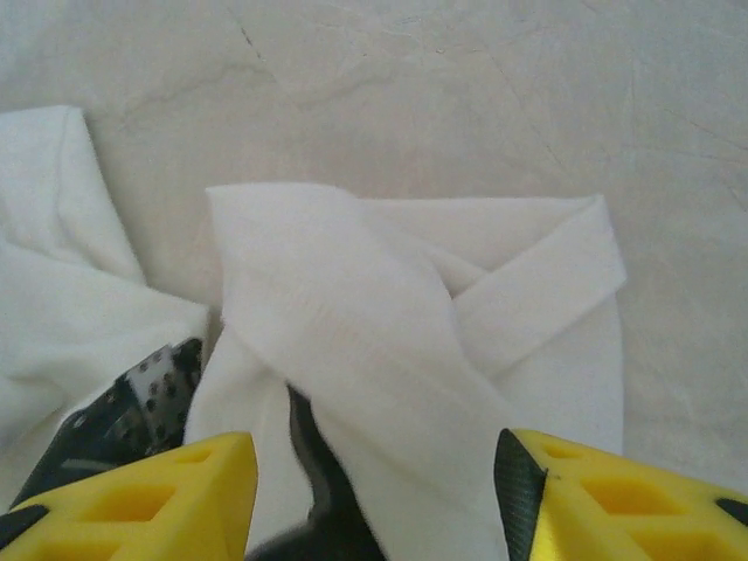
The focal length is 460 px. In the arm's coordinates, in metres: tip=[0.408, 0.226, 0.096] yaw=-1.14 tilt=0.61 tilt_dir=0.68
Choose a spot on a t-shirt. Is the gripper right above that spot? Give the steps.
T-shirt: pixel (386, 317)
Spot straight below the gripper: (386, 440)
Error right in the picture ≈ 0.000 m
Error up in the picture ≈ 0.029 m
Picture right, in the arm's axes = (cos(yaw), sin(yaw)) = (cos(-1.14), sin(-1.14)) = (0.418, -0.909)
Picture up, in the arm's axes = (-sin(yaw), cos(yaw)) = (0.909, 0.418)
Move = error right × picture right + error up × picture up = 0.000 × (0.418, -0.909) + 0.029 × (0.909, 0.418) = (0.026, 0.012) m
New position = tip + move = (0.408, 0.226) + (0.026, 0.012) = (0.434, 0.238) m
Distance to move = √(0.026² + 0.012²) = 0.029 m
Lined up (within 0.02 m)? 0.029 ≥ 0.02, so no
